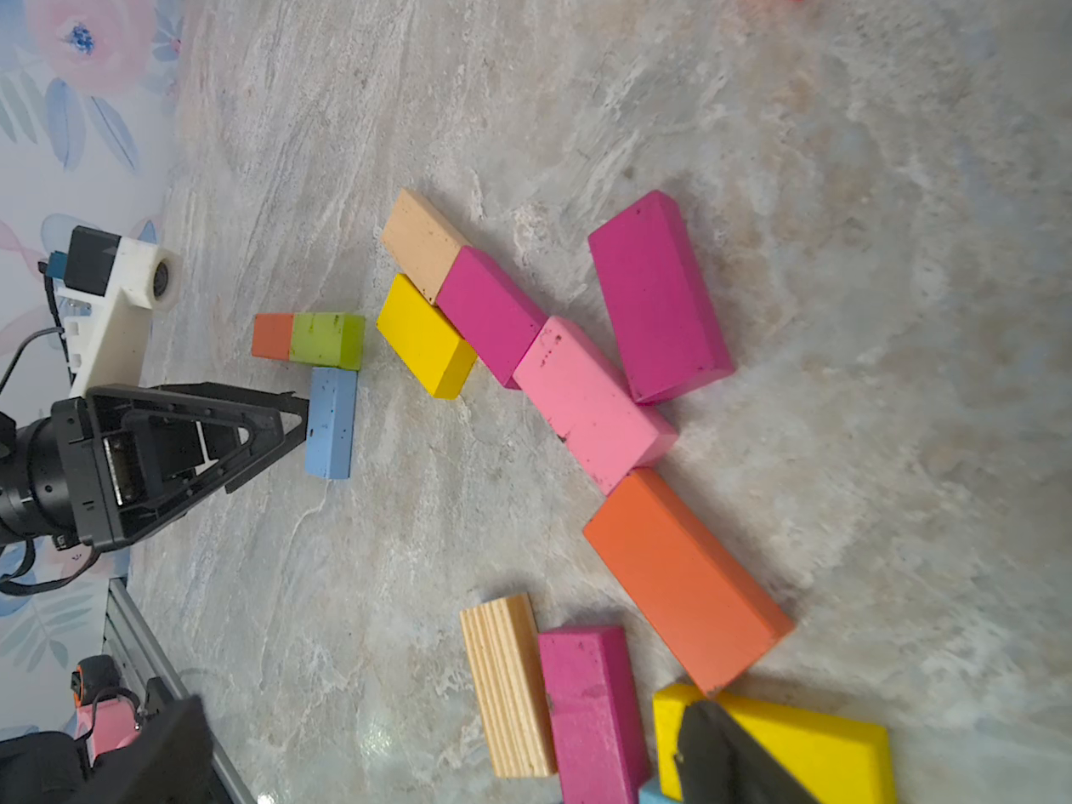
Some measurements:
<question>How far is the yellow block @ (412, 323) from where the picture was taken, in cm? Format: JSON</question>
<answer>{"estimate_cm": 28.2}</answer>
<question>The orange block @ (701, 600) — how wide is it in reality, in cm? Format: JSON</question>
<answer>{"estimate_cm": 3.2}</answer>
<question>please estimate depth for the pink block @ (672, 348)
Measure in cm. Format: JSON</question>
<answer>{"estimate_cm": 18.2}</answer>
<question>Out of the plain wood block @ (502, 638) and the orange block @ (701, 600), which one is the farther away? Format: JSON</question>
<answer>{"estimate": "plain wood block"}</answer>
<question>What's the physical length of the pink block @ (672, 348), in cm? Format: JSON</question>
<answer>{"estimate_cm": 6.3}</answer>
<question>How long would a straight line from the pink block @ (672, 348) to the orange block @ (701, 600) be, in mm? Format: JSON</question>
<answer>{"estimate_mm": 72}</answer>
